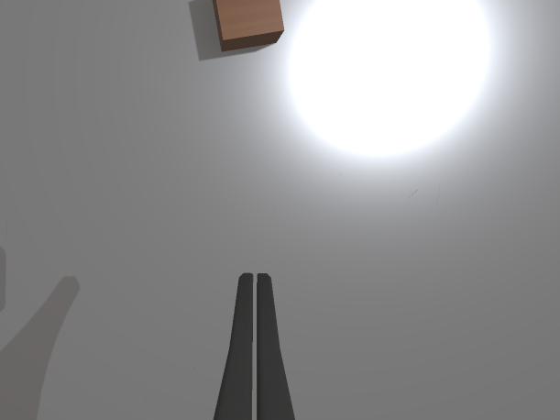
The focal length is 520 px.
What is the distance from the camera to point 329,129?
0.28 m

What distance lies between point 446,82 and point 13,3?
0.747 ft

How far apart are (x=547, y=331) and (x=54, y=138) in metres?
0.30

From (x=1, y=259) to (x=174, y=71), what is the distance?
133 mm

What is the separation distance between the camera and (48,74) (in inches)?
10.24

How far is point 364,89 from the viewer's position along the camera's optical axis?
11.15 inches

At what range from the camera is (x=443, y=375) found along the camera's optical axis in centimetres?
30.8

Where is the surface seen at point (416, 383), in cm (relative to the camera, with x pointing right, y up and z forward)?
(7.9, -10.1, 30.7)

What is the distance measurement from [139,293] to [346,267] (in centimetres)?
11.4

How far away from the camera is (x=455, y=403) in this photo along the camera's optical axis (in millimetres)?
311

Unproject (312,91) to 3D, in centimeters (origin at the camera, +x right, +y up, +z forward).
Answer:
(1.7, 6.3, 27.9)

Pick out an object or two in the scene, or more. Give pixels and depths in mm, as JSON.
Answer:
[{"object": "cube", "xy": [247, 19], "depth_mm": 242}]

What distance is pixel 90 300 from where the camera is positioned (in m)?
0.28

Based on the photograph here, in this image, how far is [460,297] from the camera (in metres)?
0.30

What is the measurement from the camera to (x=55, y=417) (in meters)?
0.28

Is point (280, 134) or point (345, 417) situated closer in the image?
point (280, 134)
